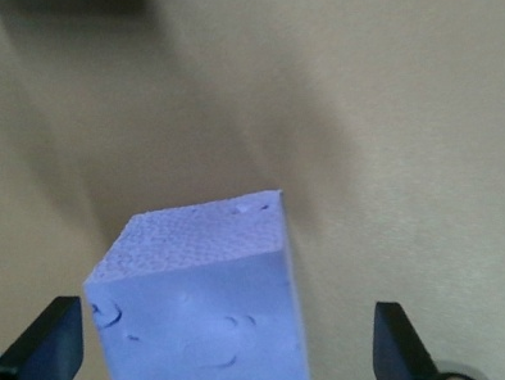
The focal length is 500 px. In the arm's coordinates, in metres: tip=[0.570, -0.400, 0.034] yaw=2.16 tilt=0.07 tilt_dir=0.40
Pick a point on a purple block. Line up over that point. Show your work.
Purple block: at (206, 331)
Going straight down, the gripper lands at: (229, 325)
Error right in the image ≈ -0.005 m
Error up in the image ≈ 0.008 m
Image right, in the arm's axes = (cos(yaw), sin(yaw)) = (cos(2.16), sin(2.16)) = (-0.556, 0.831)
Image up, in the arm's axes = (-sin(yaw), cos(yaw)) = (-0.831, -0.556)
Move = error right * image right + error up * image up = -0.005 * (-0.556, 0.831) + 0.008 * (-0.831, -0.556) = (-0.004, -0.009) m
New position = tip + move = (0.570, -0.400) + (-0.004, -0.009) = (0.566, -0.409) m
Length of the move = sqrt((-0.004)^2 + (-0.009)^2) = 0.010 m
Already lined up (within 0.02 m)? 0.010 < 0.02, so yes
